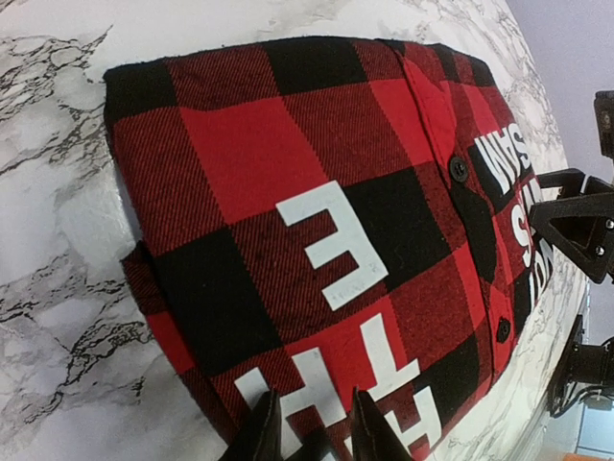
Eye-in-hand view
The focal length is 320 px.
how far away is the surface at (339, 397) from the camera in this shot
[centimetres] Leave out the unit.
9.8
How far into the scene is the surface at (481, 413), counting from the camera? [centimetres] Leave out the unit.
21.4
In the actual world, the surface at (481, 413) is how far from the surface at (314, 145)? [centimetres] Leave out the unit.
24.8
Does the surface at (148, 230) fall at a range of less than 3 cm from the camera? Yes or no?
No.
